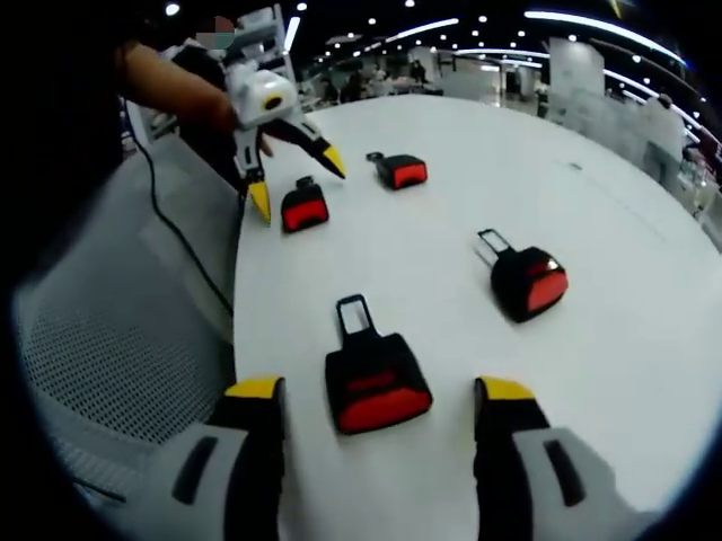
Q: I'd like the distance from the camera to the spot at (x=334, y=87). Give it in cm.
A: 395.7 centimetres.
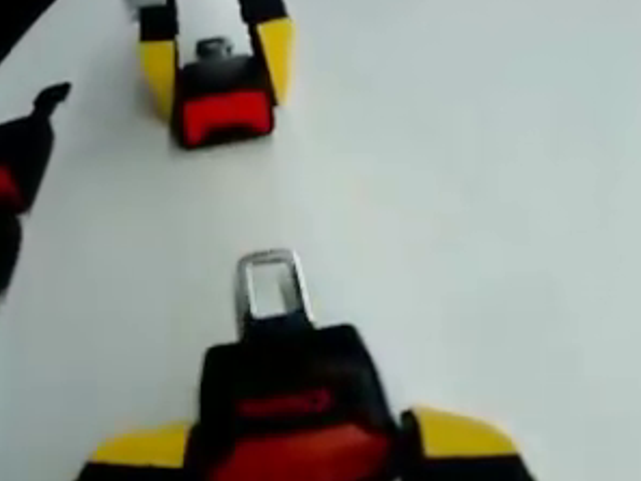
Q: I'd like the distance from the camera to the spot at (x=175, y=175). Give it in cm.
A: 21.3 centimetres.
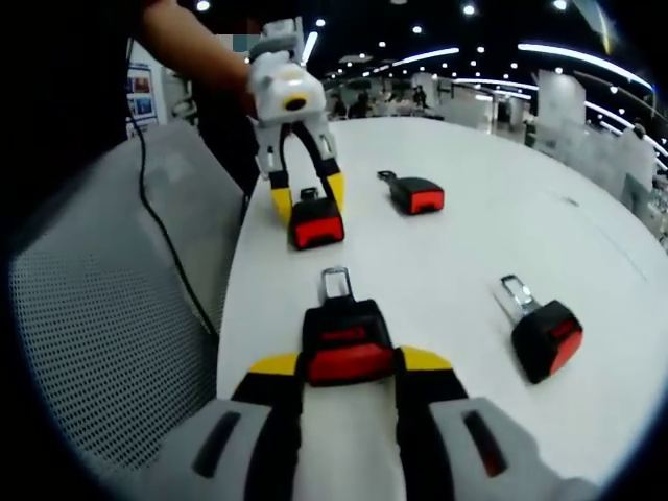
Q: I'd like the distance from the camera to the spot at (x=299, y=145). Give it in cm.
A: 71.8 centimetres.
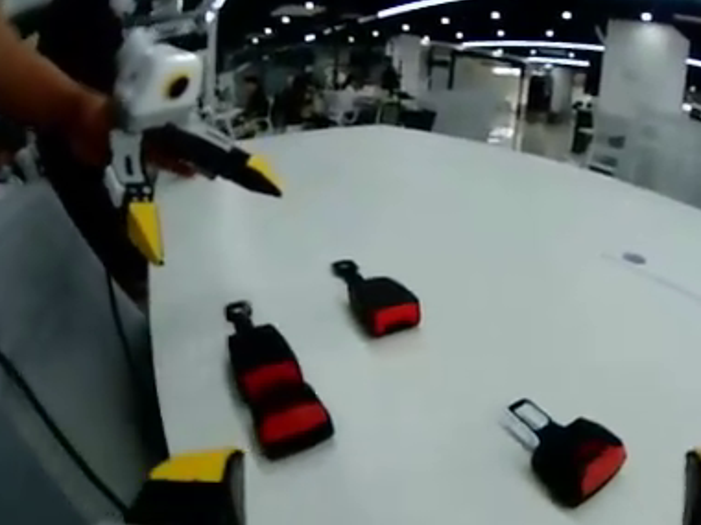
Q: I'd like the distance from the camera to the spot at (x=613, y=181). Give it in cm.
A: 95.5 centimetres.
